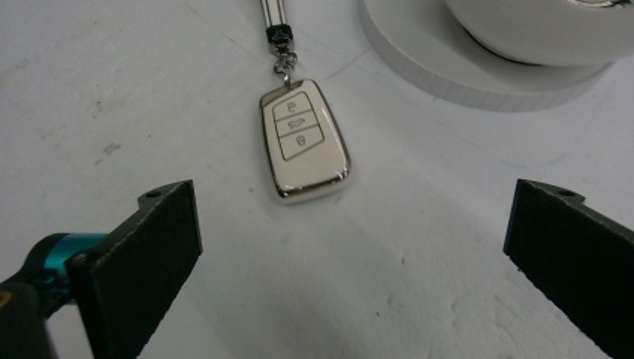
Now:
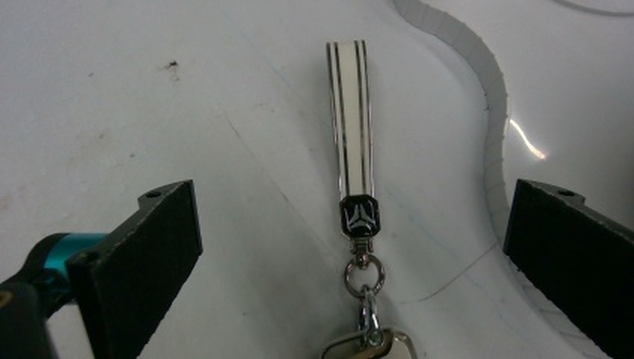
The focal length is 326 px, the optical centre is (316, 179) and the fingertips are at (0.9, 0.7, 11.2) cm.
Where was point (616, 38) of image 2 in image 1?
out of view
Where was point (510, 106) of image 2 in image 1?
out of view
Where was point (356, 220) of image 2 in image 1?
[277, 36]
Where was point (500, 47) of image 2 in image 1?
out of view
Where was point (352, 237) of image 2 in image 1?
[275, 43]
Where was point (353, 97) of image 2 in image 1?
out of view
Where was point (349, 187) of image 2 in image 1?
[271, 21]
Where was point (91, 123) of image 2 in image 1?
[87, 15]
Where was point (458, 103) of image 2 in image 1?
out of view
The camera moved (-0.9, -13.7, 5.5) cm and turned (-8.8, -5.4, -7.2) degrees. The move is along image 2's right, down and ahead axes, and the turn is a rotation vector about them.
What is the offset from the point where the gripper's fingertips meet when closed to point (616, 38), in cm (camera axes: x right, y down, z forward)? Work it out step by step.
In image 1: out of view, so can't triangulate
Depth ≈ 14.7 cm
Right of the camera = (x - centre x) · depth / focal length = (616 - 316) · 14.7 / 326 = 13.5 cm
Down from the camera = (y - centre y) · depth / focal length = (38 - 179) · 14.7 / 326 = -6.4 cm
Offset = (right, down, depth) - fingertips = (13.5, -6.4, 14.7) - (0.9, 0.7, 11.2) = (12.6, -7.1, 3.5) cm
If I closed now, would that point be between the fingertips? no
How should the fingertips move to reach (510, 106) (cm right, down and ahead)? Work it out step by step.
In image 1: out of view, so can't triangulate
Depth ≈ 13.8 cm
Right of the camera = (x - centre x) · depth / focal length = (510 - 316) · 13.8 / 326 = 8.2 cm
Down from the camera = (y - centre y) · depth / focal length = (106 - 179) · 13.8 / 326 = -3.1 cm
Offset = (right, down, depth) - fingertips = (8.2, -3.1, 13.8) - (0.9, 0.7, 11.2) = (7.3, -3.8, 2.6) cm
If I closed now, would that point be between the fingertips? no
